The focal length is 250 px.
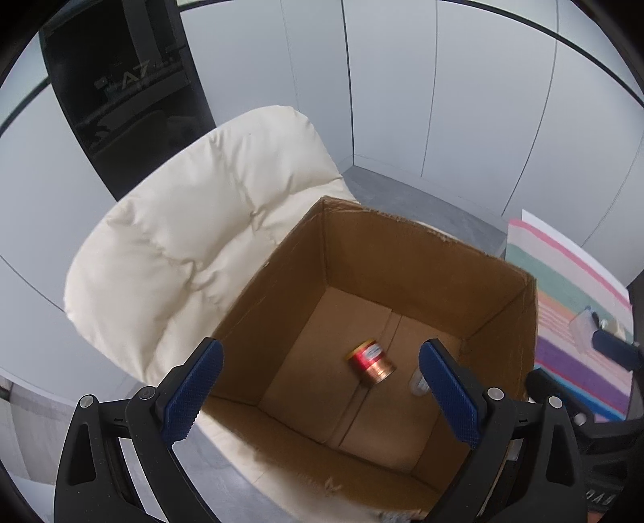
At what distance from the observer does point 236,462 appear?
0.730 ft

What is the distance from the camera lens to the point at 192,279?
348 mm

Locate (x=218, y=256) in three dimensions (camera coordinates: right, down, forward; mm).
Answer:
(-165, -27, 377)

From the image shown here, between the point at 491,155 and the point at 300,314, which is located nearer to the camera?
the point at 300,314

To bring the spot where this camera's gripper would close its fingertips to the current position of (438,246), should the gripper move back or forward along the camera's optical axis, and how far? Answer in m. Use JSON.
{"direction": "forward", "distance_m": 0.128}

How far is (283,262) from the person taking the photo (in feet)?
0.928

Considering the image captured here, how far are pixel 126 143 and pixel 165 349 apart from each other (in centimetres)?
54.3

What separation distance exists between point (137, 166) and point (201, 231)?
0.420 metres

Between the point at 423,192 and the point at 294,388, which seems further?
the point at 423,192

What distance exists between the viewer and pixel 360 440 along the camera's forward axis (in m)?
0.309

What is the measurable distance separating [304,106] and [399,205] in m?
0.643

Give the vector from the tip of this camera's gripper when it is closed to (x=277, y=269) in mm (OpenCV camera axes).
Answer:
(-48, -38, 147)

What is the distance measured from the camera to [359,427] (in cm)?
32.1

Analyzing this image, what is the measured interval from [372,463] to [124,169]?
0.840 meters

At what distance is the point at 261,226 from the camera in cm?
42.3

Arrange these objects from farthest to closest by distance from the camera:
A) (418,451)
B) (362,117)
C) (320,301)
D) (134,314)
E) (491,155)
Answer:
(362,117)
(491,155)
(320,301)
(418,451)
(134,314)

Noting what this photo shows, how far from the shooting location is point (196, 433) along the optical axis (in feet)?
2.218

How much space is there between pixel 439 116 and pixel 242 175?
933 mm

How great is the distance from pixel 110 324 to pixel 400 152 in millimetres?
1297

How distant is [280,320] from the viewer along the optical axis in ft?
1.096

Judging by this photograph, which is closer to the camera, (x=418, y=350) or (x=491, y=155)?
(x=418, y=350)

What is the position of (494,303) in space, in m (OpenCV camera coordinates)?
(0.228, 0.040, 0.265)

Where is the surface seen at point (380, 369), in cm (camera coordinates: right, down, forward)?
(8.5, 13.7, 32.6)

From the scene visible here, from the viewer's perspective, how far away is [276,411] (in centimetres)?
34.7

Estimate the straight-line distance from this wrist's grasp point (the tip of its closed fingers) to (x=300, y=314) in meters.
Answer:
0.264

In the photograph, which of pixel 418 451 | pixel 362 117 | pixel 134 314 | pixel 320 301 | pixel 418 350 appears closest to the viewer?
pixel 134 314

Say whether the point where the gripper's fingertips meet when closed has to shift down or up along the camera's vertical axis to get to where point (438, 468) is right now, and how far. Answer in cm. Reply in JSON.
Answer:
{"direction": "down", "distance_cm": 21.1}
